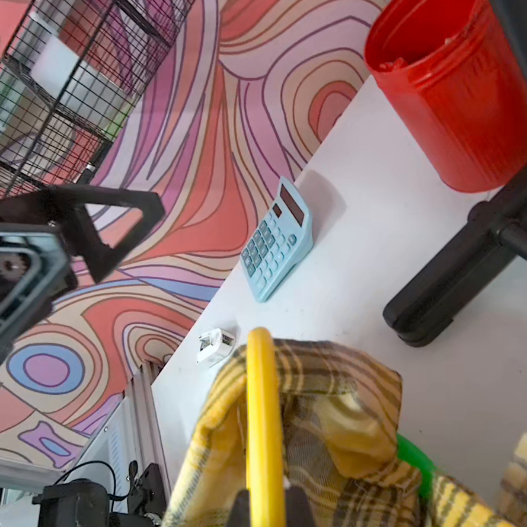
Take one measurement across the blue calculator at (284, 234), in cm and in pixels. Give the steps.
Real size ≈ 14.1 cm
Edge pixels: (253, 293), (303, 199)
Apparent size = √((303 - 253)² + (293 - 199)²) = 106 px
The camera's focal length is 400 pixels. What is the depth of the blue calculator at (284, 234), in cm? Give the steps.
Depth = focal length · real size / apparent size = 400 · 14.1 / 106 = 53.2 cm
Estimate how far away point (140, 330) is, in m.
0.723
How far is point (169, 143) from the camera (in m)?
0.609
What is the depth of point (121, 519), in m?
0.464
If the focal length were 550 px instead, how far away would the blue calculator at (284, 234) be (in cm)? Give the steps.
Depth = focal length · real size / apparent size = 550 · 14.1 / 106 = 73.2 cm
